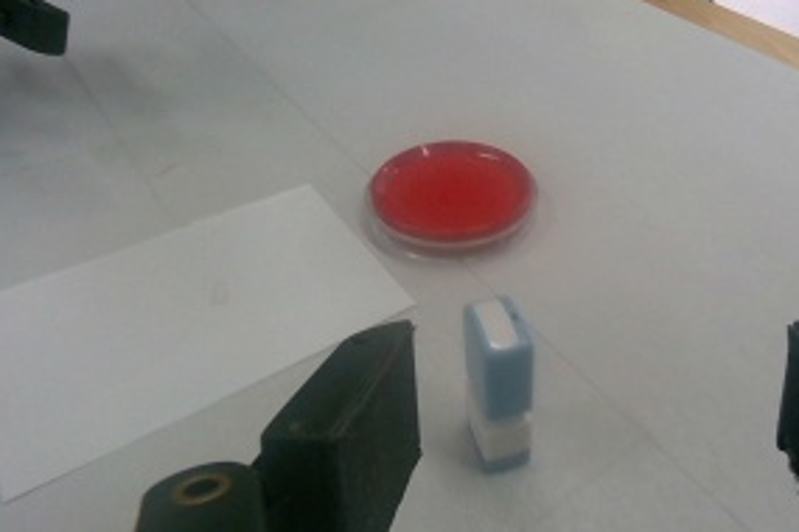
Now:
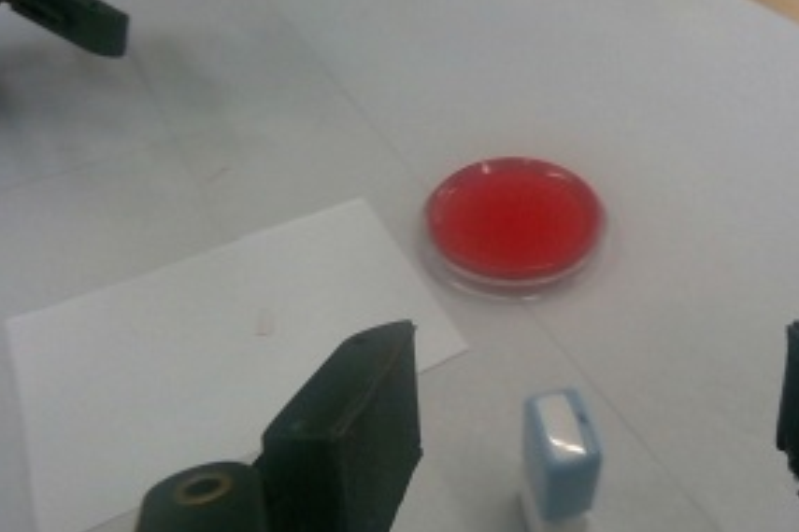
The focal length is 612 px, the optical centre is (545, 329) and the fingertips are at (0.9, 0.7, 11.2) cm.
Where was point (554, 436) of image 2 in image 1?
[493, 338]
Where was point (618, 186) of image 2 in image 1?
[547, 163]
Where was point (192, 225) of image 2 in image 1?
[141, 215]
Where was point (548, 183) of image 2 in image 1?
[482, 162]
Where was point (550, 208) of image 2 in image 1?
[485, 182]
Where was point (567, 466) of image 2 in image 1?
[502, 354]
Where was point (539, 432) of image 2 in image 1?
[478, 332]
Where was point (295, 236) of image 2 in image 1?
[245, 220]
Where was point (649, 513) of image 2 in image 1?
[587, 430]
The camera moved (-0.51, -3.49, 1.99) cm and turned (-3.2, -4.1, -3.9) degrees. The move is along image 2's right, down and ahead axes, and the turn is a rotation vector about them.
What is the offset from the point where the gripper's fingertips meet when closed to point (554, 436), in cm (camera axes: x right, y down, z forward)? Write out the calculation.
Match in image 1: (493, 338)
Lens distortion: small
With the camera's turn undone = (493, 338) rotated by (3.2, 4.1, 3.9) degrees = (538, 302)
Shift in y = 302 − 436 = -134 px
Pixels from centre = 302 − 329 = -27 px
Depth = (focal length × move down − pixels from centre × move ahead) ÷ shift = (612 × (-3.49) − (-27) × 1.99) ÷ (-134) = (-2135.88 − (-53.73)) ÷ (-134) = -2082.15 ÷ (-134) = 15.5 cm
Right of the camera = (x − centre x) × depth ÷ focal length = (554 − 545) × 15.5 ÷ 612 = 0.2 cm
Down from the camera = (y − centre y) × depth ÷ focal length = (436 − 329) × 15.5 ÷ 612 = 2.7 cm
Offset = (right, down, depth) − fingertips = (0.2, 2.7, 15.5) − (0.9, 0.7, 11.2) = (-0.7, 2.0, 4.3) cm
Between the fingers? no
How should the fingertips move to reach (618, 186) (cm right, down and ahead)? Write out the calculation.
Match in image 1: (547, 163)
Lens distortion: small
With the camera's turn undone = (547, 163) rotated by (3.2, 4.1, 3.9) degrees = (604, 127)
Shift in y = 127 − 186 = -59 px
Pixels from centre = 127 − 329 = -202 px
Depth = (focal length × move down − pixels from centre × move ahead) ÷ shift = (612 × (-3.49) − (-202) × 1.99) ÷ (-59) = (-2135.88 − (-401.98)) ÷ (-59) = -1733.9 ÷ (-59) = 29.4 cm
Right of the camera = (x − centre x) × depth ÷ focal length = (618 − 545) × 29.4 ÷ 612 = 3.5 cm
Down from the camera = (y − centre y) × depth ÷ focal length = (186 − 329) × 29.4 ÷ 612 = -6.9 cm
Offset = (right, down, depth) − fingertips = (3.5, -6.9, 29.4) − (0.9, 0.7, 11.2) = (2.6, -7.6, 18.2) cm
Between the fingers? no
